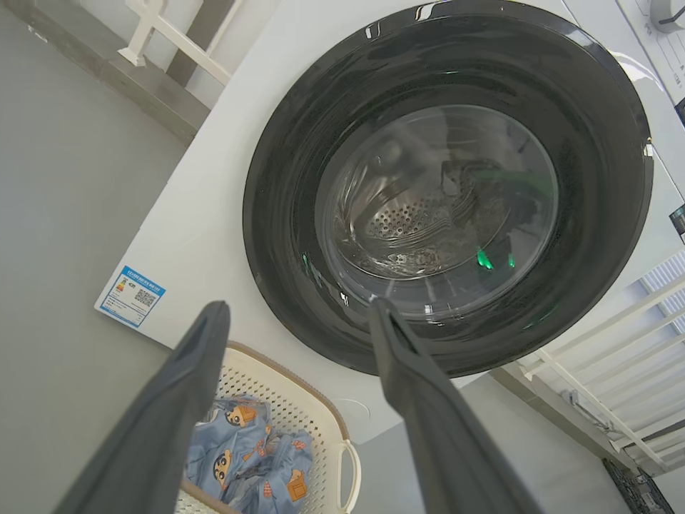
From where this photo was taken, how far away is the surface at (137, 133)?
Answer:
93.2 cm, roughly.
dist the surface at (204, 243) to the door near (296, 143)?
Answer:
Straight line: 18.5 cm.
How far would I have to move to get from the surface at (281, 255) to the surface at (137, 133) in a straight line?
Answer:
Straight line: 78.9 cm.
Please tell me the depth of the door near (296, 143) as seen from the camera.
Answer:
36.4 cm, roughly.
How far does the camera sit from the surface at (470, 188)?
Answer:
Somewhere near 46.3 cm.
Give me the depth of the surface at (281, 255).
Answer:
Somewhere near 43.4 cm.
